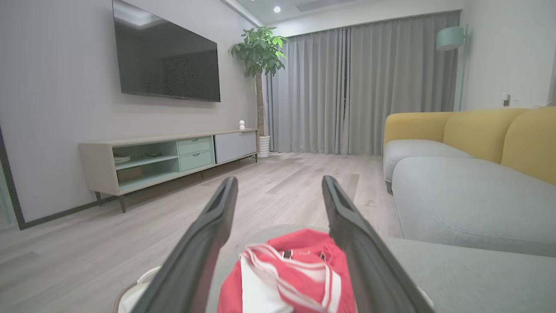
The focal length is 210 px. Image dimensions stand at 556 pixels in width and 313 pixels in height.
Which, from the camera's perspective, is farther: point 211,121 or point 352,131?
point 352,131

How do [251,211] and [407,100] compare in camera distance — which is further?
[407,100]

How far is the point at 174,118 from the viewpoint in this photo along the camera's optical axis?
2.262 m

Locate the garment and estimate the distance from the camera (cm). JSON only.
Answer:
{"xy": [299, 270], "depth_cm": 28.7}

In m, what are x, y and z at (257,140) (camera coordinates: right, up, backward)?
(-0.308, 0.384, -3.176)

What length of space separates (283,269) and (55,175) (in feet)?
6.392

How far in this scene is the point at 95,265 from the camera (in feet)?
3.141

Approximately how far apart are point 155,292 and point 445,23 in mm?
4251

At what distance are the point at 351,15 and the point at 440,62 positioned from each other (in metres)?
1.508

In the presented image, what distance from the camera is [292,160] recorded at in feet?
10.664

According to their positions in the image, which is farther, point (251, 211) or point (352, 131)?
point (352, 131)

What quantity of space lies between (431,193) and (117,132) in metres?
2.209

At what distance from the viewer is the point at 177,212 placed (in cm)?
152.4

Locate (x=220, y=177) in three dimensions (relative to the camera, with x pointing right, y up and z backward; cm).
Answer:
(-65.7, -12.7, -241.2)

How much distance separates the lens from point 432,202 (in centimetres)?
70.5

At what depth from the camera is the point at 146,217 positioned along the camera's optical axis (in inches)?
57.20

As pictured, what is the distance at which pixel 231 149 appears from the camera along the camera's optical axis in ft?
8.488

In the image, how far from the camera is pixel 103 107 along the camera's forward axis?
1.660m
